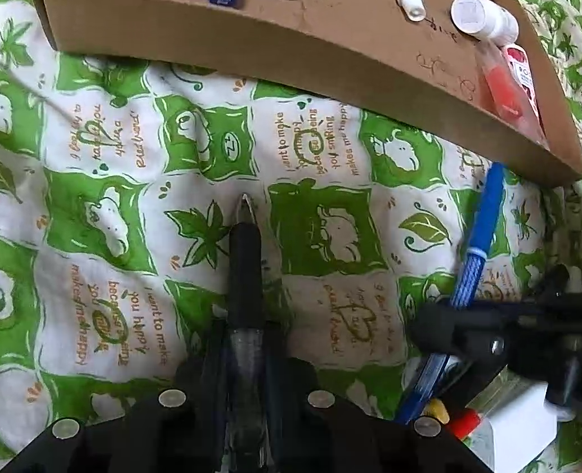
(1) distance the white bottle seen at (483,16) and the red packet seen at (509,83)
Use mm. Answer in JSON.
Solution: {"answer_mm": 43}
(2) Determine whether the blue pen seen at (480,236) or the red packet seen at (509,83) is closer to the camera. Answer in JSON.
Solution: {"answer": "blue pen"}
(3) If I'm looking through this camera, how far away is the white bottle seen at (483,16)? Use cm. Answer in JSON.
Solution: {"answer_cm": 15.1}
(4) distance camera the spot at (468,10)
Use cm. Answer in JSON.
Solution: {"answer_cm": 15.9}
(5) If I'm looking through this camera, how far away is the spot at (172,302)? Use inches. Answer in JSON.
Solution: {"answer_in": 3.7}
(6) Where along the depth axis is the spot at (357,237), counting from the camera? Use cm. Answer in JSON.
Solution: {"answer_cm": 12.0}
